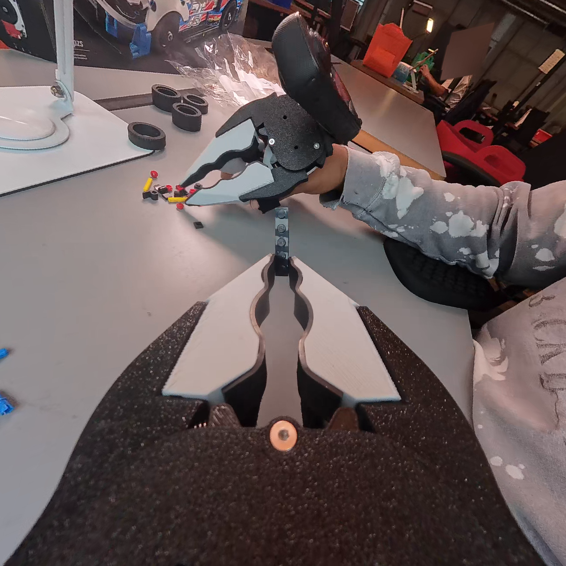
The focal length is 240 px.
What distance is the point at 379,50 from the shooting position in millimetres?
2077

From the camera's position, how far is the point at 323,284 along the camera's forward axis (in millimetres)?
108

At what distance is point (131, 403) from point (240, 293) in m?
0.053

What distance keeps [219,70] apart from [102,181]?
39.9 centimetres

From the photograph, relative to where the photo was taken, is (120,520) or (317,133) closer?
(120,520)

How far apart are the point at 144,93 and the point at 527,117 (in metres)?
4.983

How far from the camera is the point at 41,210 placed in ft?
0.685

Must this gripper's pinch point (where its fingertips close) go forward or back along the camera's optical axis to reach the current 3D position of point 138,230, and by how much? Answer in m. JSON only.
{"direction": "forward", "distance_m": 0.078}

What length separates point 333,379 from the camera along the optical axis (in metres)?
0.068

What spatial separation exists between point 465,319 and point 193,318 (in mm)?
369

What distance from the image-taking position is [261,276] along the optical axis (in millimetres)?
113

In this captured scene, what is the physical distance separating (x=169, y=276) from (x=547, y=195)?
0.446 meters

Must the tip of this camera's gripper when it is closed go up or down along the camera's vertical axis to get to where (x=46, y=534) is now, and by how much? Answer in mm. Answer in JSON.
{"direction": "down", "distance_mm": 58}

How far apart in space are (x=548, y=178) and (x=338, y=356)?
1.210 metres

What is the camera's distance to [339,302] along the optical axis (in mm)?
97

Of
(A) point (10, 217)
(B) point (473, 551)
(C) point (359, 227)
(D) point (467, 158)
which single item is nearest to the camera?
(B) point (473, 551)

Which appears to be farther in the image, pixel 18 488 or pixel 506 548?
pixel 18 488

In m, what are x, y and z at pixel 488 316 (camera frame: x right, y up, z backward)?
(0.308, -0.051, -0.355)

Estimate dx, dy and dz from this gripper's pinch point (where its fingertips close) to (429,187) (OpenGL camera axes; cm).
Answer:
(18.6, 10.8, -14.9)

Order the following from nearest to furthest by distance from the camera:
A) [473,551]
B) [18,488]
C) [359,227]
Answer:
1. [473,551]
2. [18,488]
3. [359,227]

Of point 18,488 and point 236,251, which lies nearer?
point 18,488

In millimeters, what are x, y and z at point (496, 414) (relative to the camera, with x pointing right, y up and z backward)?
(184, -113, -204)

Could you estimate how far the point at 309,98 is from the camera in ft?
0.528

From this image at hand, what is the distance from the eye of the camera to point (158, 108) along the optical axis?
38.7 centimetres

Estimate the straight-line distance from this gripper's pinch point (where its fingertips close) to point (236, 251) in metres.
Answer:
0.120

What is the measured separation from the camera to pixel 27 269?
0.176 metres

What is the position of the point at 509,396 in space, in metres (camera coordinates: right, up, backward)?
(0.200, -0.100, -0.210)
